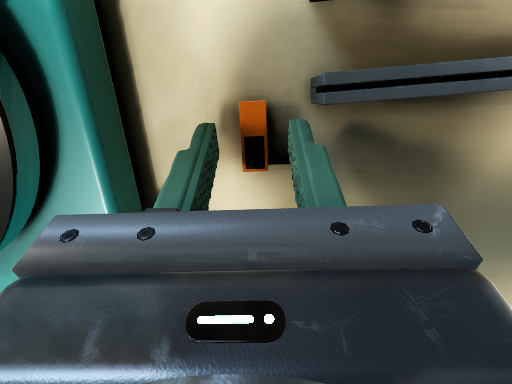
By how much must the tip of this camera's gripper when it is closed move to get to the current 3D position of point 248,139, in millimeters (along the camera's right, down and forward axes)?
(-3, 0, 8)

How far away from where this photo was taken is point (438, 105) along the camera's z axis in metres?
0.175

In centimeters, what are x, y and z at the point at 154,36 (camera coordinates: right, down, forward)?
(-6.0, -9.2, 16.7)

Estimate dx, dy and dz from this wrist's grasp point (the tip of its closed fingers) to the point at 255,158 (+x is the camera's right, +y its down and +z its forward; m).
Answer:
(0.001, 0.011, 0.011)

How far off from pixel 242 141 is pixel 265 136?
1.4 centimetres

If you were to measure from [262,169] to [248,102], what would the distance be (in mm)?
41

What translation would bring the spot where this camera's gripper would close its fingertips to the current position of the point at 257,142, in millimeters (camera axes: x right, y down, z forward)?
(3, 2, 8)

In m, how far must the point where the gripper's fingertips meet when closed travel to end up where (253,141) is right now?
0.008

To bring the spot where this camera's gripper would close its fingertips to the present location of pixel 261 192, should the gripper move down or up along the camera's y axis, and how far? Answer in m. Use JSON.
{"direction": "down", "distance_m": 0.032}

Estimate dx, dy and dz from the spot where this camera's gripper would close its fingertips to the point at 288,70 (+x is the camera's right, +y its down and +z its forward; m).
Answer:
(0.021, -0.042, 0.010)

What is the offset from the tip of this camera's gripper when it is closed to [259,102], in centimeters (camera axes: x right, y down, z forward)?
(0.4, -2.0, 0.1)

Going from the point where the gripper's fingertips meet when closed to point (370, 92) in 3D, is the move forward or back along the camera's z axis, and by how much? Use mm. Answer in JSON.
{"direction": "back", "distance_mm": 24}

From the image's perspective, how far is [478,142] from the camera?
0.182m

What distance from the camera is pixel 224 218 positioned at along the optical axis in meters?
0.077

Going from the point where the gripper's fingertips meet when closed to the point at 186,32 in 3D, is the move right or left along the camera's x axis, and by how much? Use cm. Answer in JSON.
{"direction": "left", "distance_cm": 3.9}

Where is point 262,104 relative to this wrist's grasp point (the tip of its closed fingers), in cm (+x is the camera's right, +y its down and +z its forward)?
(0.5, -1.9, 0.1)

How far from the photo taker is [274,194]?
0.197m

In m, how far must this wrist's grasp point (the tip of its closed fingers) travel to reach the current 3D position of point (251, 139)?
0.008

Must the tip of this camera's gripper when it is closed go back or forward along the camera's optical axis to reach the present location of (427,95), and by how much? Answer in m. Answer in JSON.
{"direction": "back", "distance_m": 0.025}

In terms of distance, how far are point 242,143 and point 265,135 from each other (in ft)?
0.048
